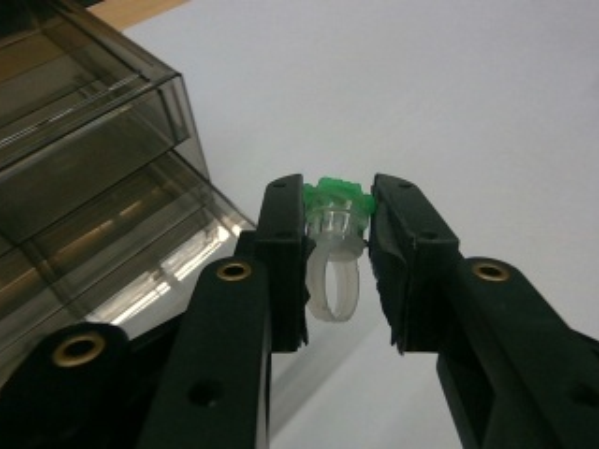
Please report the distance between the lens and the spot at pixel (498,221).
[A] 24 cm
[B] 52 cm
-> [A] 24 cm
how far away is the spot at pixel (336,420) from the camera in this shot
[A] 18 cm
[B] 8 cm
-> [A] 18 cm
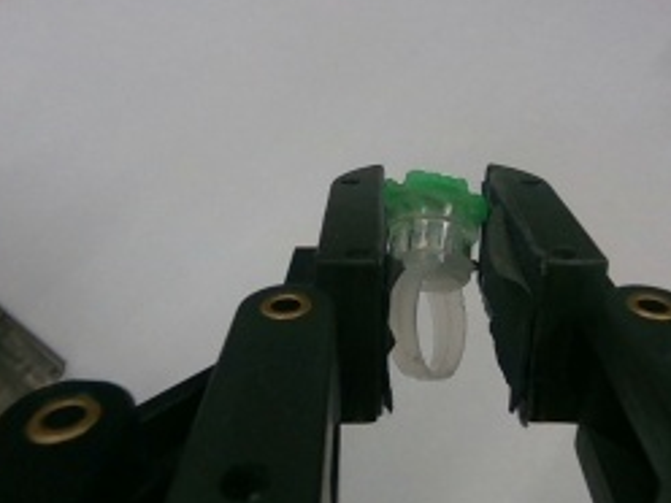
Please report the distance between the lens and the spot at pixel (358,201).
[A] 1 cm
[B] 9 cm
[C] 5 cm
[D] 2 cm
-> [B] 9 cm
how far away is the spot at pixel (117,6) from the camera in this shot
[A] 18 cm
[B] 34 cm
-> [B] 34 cm
